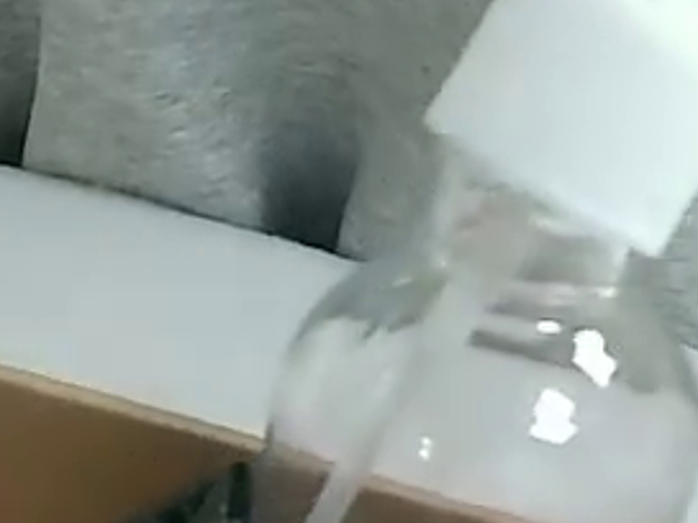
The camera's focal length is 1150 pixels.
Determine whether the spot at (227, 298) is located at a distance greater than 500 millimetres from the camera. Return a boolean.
False
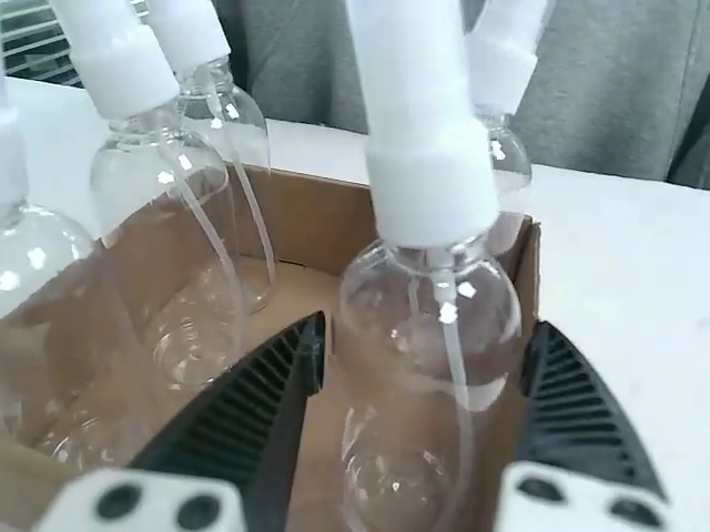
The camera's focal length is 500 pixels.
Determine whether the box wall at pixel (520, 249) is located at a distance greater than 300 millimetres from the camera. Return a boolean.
False
